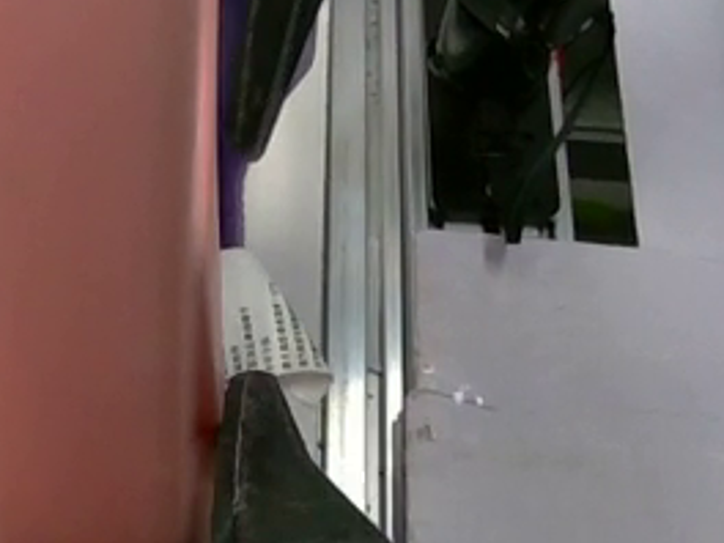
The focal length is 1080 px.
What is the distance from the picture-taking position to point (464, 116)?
60.7cm

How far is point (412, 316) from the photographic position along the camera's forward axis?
22.07 inches

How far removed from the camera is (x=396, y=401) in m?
0.54

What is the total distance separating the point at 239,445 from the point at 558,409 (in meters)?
0.45

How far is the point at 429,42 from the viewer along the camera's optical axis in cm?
62.6

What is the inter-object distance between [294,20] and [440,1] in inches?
20.22

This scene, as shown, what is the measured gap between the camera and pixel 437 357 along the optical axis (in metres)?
0.55

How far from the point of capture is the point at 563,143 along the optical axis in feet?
2.03

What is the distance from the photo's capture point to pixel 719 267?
599mm

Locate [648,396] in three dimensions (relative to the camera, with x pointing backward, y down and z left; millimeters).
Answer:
(-559, 63, -143)

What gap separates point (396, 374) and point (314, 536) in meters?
0.46

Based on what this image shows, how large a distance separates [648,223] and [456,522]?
20.3 centimetres

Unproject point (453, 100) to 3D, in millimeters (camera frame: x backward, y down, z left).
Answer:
(-609, -95, -50)

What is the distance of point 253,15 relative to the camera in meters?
0.14

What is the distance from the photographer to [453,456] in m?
0.53

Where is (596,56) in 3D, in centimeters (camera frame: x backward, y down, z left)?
(-64.5, -12.6, -13.5)
